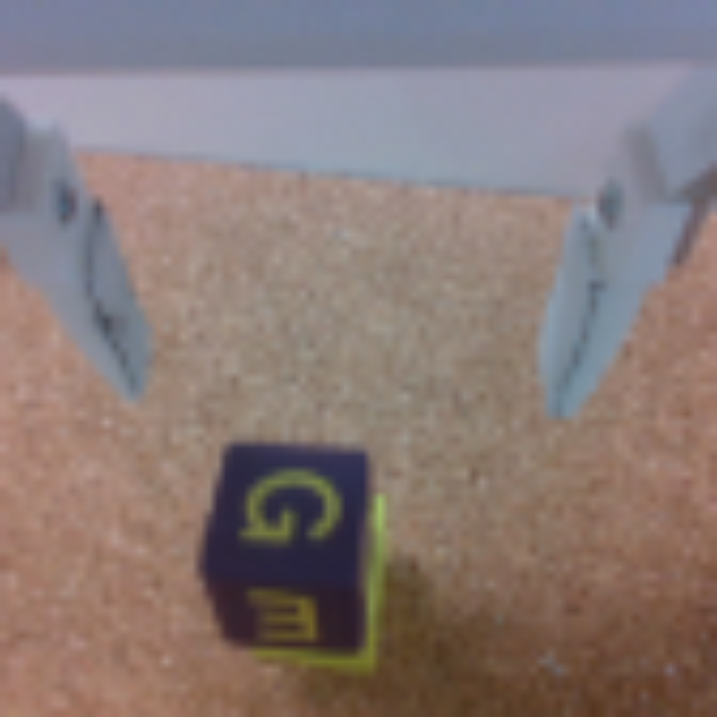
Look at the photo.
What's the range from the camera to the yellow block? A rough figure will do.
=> around 9 in
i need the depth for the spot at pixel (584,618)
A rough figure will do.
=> around 10 in
